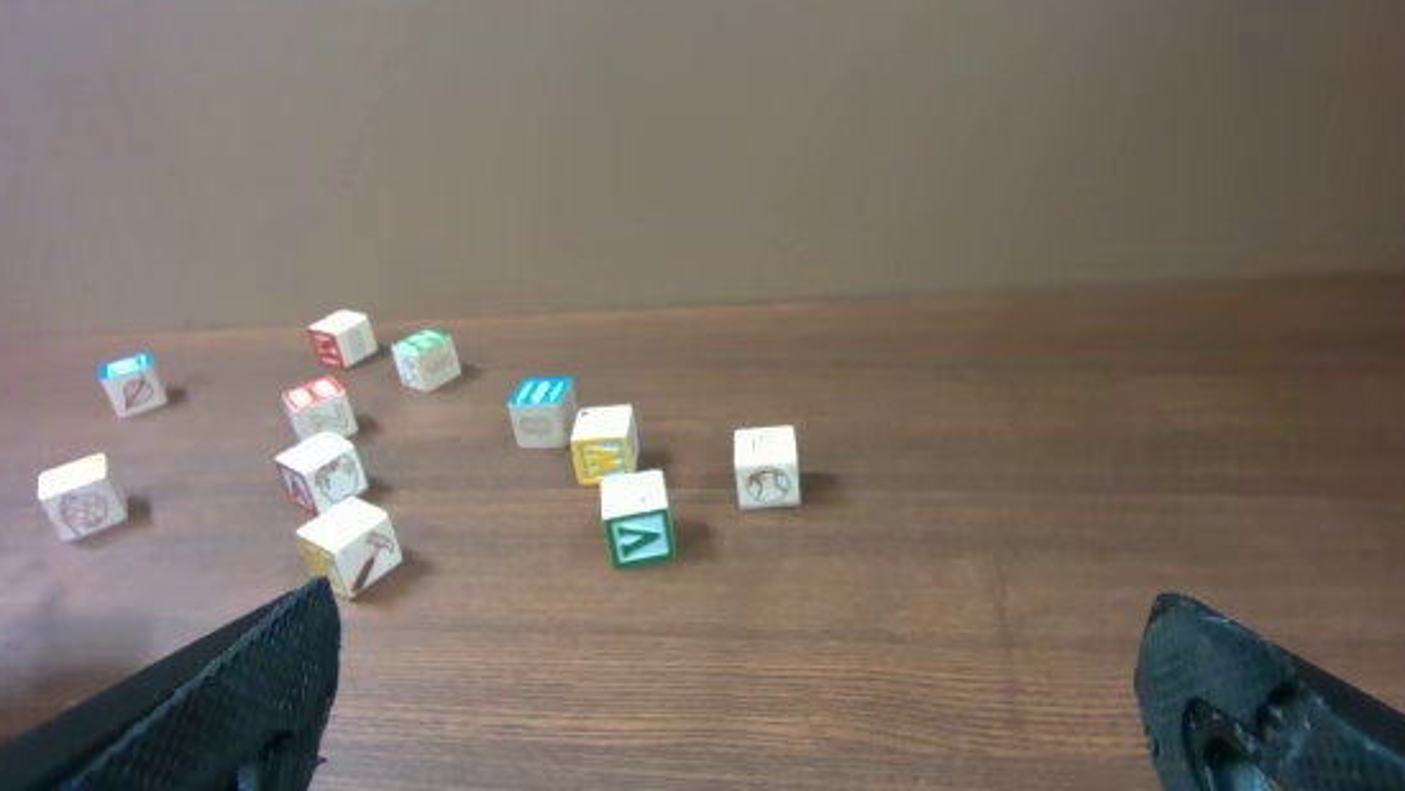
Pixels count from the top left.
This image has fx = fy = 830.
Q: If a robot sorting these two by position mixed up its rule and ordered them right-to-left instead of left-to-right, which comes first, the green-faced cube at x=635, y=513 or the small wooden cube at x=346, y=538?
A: The green-faced cube
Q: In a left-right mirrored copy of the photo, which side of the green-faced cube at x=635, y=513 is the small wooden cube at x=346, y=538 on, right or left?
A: Right
